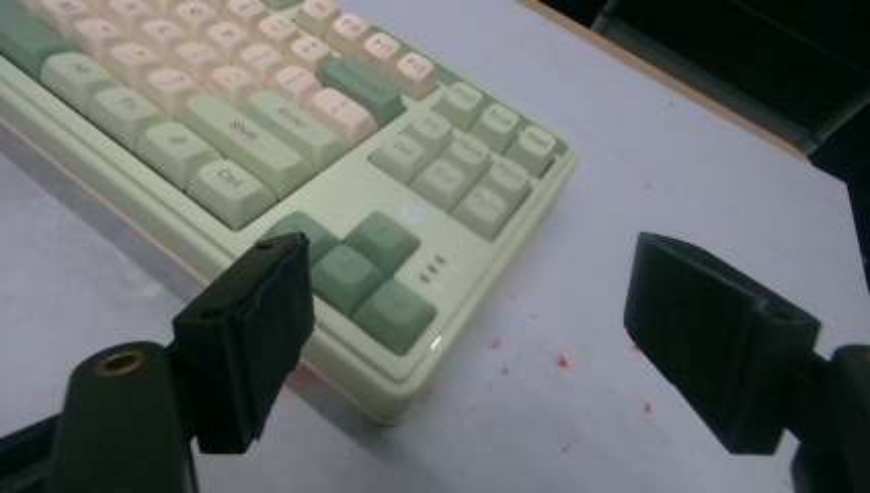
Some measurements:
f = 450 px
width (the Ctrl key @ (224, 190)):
2.3 cm
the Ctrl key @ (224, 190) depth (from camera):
13.9 cm
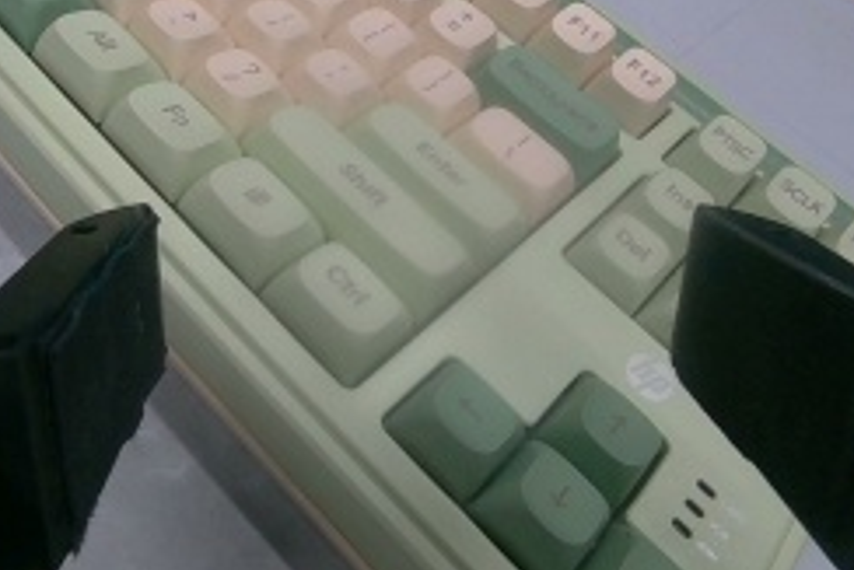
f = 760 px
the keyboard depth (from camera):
16.8 cm
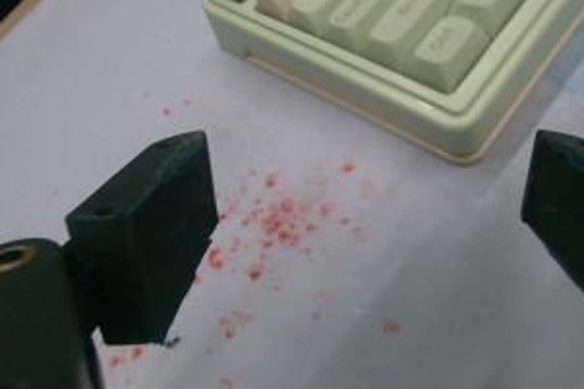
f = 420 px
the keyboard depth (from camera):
13.4 cm
